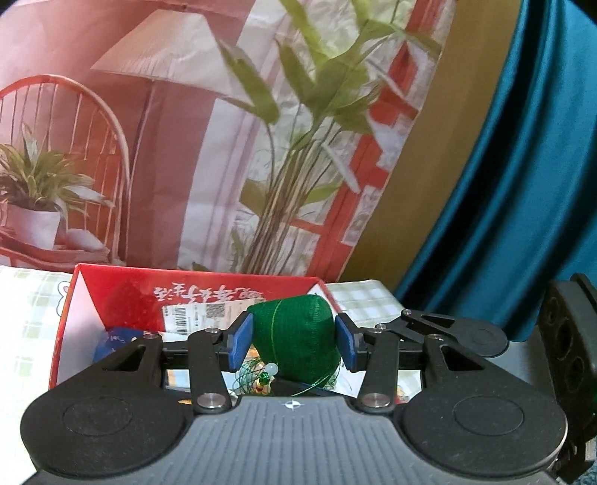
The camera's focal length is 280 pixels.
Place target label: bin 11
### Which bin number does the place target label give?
Bin 11

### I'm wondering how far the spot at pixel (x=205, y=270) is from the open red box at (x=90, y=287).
About 13.0 inches.

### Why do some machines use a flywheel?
A flywheel stores rotational energy and helps keep the machine's speed steady.

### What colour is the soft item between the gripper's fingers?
It's dark green.

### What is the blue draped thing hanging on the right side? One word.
Curtain

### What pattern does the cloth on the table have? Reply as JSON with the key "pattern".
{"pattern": "plaid"}

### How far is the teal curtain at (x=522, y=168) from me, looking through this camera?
About 18.3 inches.

